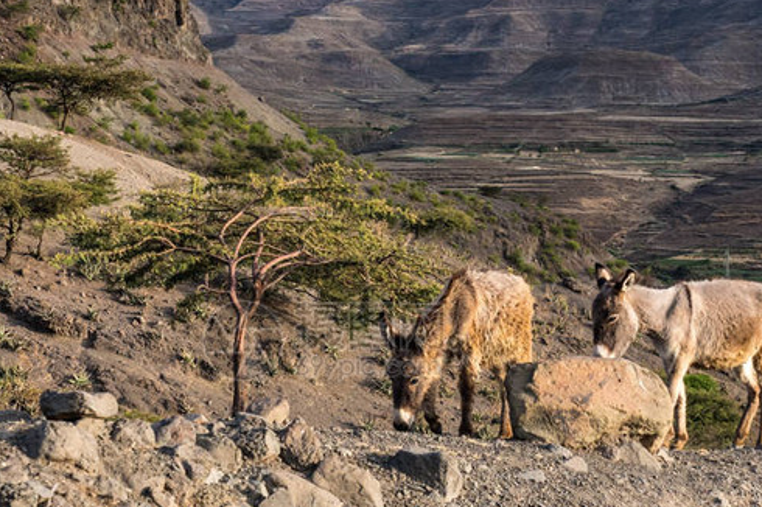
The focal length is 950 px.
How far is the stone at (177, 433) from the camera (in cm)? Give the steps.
Endpoints: (153, 431), (197, 431)
Actual span ≈ 34.6 cm
Apparent span = 197 − 153 = 44 px
Depth = focal length × actual span ÷ apparent span = 950 × 34.6 ÷ 44 = 747.0 cm
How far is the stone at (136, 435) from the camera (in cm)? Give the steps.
Endpoints: (111, 434), (155, 434)
Actual span ≈ 33.6 cm
Apparent span = 155 − 111 = 44 px
Depth = focal length × actual span ÷ apparent span = 950 × 33.6 ÷ 44 = 725.5 cm
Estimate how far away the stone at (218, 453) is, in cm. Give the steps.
Endpoints: (202, 436), (236, 470)
Actual span ≈ 37.3 cm
Apparent span = √((236 − 202)² + (470 − 436)²) = 48 px
Depth = focal length × actual span ÷ apparent span = 950 × 37.3 ÷ 48 = 738.2 cm
